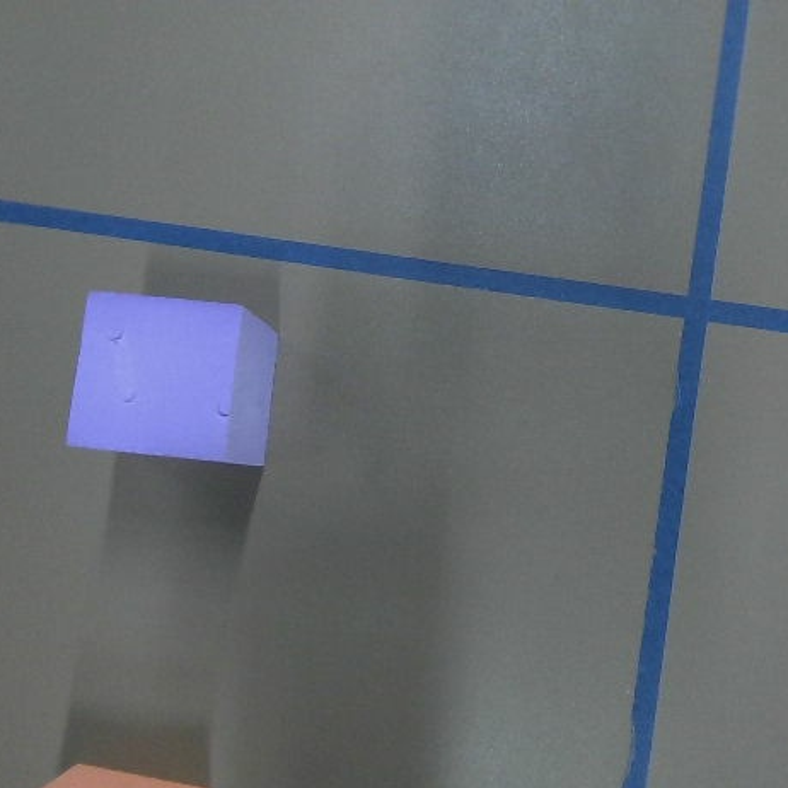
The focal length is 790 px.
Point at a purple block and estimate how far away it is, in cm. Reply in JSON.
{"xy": [173, 370], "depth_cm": 29.8}
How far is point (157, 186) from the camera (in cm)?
36.8
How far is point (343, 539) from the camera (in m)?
0.348
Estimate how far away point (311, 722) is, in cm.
34.1
